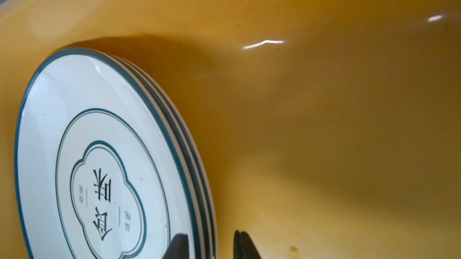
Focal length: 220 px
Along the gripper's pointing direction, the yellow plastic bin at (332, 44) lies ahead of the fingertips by 4 cm.
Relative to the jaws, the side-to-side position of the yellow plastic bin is 6 cm to the right.
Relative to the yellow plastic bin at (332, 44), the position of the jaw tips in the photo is lower.
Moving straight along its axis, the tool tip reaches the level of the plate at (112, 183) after 6 cm.
